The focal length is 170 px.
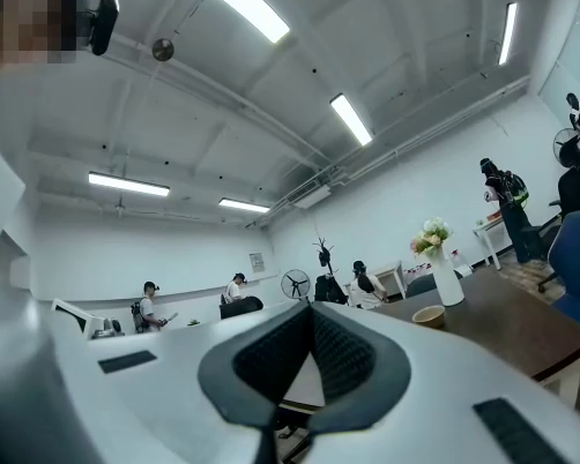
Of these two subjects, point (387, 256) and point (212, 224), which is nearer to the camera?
point (387, 256)

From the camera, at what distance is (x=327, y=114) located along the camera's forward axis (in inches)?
105.61

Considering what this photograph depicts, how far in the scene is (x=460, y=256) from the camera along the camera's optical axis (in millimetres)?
2136

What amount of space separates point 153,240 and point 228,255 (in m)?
1.73

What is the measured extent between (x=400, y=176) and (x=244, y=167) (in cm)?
323.5

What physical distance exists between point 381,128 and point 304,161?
6.677ft

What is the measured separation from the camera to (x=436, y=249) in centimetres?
52.0

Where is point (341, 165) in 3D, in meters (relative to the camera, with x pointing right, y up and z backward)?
(1.121, 1.468, -3.563)

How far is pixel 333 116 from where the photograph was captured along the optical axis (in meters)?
2.72

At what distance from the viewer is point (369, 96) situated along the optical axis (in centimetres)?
244.8

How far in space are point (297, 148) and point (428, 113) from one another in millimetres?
2977

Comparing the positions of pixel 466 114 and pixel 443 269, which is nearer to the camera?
pixel 443 269

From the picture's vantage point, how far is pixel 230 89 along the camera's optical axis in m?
1.89

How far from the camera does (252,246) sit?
4.92 meters

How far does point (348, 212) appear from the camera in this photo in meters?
3.91

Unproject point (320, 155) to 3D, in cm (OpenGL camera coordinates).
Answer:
(64.5, 167.8, -354.0)

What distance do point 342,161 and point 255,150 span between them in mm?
1875

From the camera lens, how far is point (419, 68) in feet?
5.90

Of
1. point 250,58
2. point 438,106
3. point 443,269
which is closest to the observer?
point 443,269

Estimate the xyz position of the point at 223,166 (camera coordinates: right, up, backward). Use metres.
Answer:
(-1.266, 1.192, -3.076)

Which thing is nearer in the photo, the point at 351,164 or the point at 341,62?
the point at 341,62

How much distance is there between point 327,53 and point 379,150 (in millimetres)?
2309

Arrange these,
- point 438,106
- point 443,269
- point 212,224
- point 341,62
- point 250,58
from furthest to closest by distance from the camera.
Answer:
point 212,224
point 438,106
point 341,62
point 250,58
point 443,269
